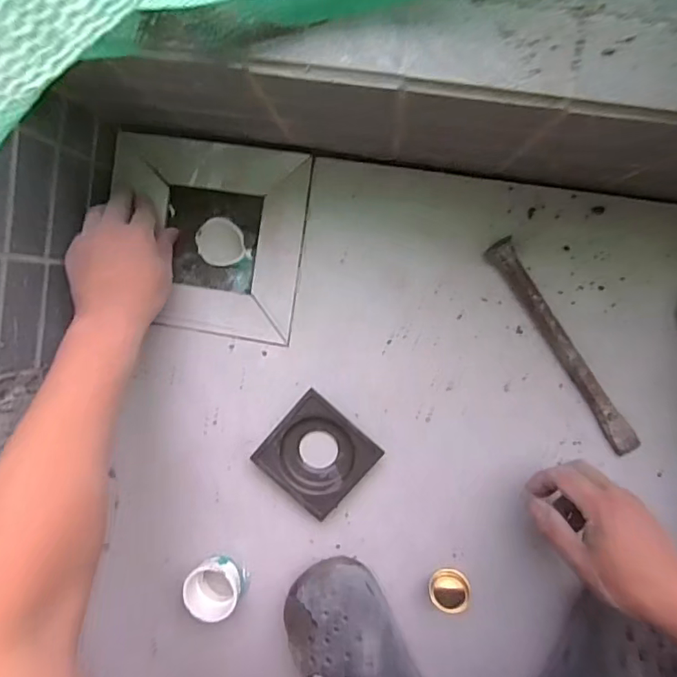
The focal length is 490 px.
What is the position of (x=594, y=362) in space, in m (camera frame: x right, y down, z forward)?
(0.256, 0.024, 0.490)

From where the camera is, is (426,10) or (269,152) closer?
(426,10)

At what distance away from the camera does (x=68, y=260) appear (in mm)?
440

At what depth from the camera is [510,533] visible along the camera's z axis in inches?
19.95

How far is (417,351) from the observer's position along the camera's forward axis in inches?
19.58

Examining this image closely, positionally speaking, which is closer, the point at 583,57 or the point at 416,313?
the point at 583,57

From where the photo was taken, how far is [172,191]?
51.0cm

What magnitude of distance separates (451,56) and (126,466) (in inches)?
19.42

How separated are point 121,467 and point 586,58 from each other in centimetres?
54.9

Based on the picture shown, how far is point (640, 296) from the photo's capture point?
47.3 cm

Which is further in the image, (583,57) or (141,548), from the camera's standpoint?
(141,548)

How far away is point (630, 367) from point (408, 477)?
0.814 feet

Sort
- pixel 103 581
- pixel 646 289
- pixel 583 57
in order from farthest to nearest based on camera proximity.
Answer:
pixel 103 581
pixel 646 289
pixel 583 57

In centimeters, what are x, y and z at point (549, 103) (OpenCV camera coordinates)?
(12.9, -14.3, 29.8)

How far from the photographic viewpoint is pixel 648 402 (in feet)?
1.60

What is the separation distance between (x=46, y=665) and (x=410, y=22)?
1.368ft

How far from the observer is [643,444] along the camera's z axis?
493mm

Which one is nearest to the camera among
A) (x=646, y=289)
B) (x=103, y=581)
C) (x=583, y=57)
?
(x=583, y=57)

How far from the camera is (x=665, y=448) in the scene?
0.49 meters

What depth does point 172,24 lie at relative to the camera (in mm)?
282

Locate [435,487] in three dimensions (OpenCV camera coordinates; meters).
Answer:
(0.102, 0.156, 0.514)

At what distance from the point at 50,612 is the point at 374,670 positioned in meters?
0.31

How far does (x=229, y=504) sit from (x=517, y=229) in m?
0.41
